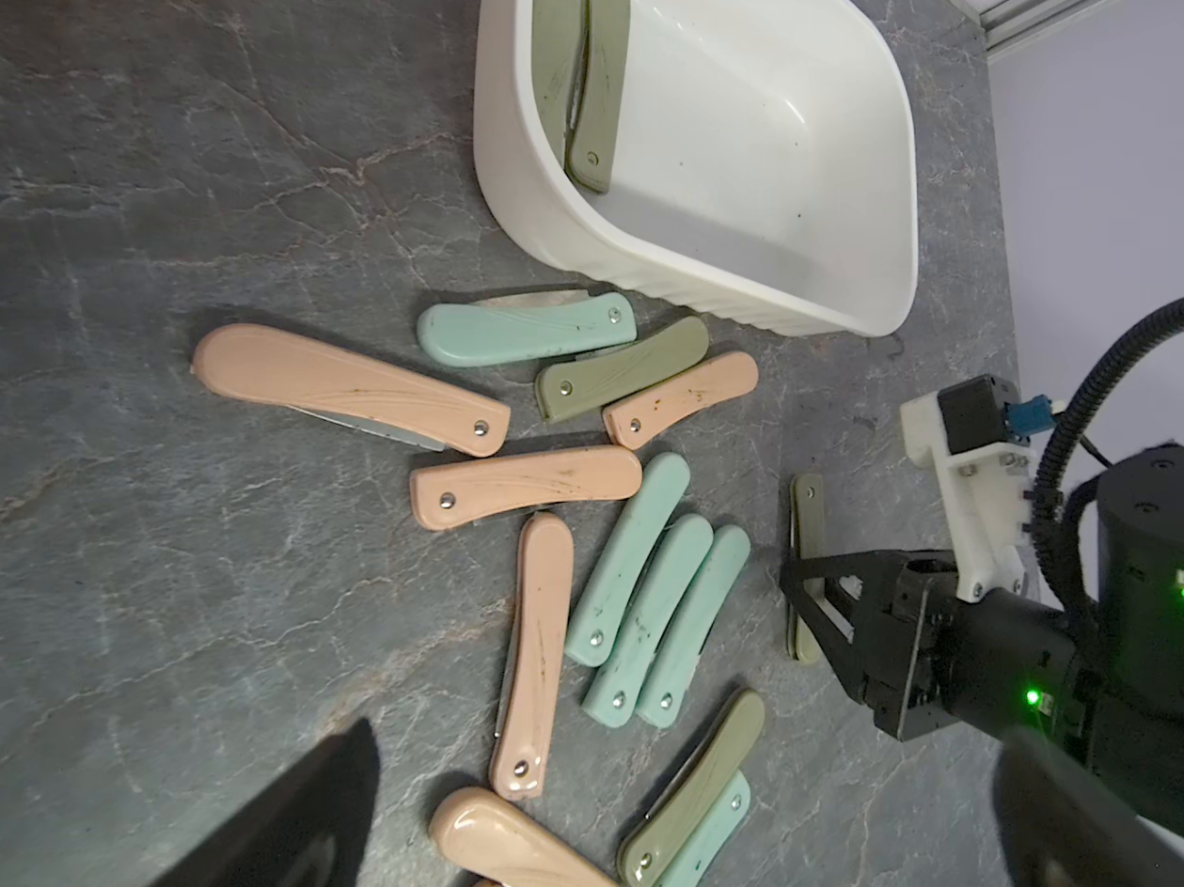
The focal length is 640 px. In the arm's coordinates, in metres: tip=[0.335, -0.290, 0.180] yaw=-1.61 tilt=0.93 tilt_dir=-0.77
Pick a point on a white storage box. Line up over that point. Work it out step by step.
White storage box: at (754, 214)
Spot straight below the gripper: (348, 638)
Gap right in the picture: about 0.198 m
Gap up in the picture: about 0.201 m
Picture right, in the arm's axes = (cos(yaw), sin(yaw)) = (cos(-1.61), sin(-1.61)) = (-0.039, -0.999)
Picture up, in the arm's axes = (-sin(yaw), cos(yaw)) = (0.999, -0.039)
Move = gap right * picture right + gap up * picture up = 0.198 * (-0.039, -0.999) + 0.201 * (0.999, -0.039) = (0.193, -0.206) m
Target = tip + move = (0.335, -0.290) + (0.193, -0.206) = (0.528, -0.496) m
Length of the move = sqrt(0.193^2 + (-0.206)^2) = 0.282 m
Already lined up (within 0.02 m)? 0.282 >= 0.02, so no
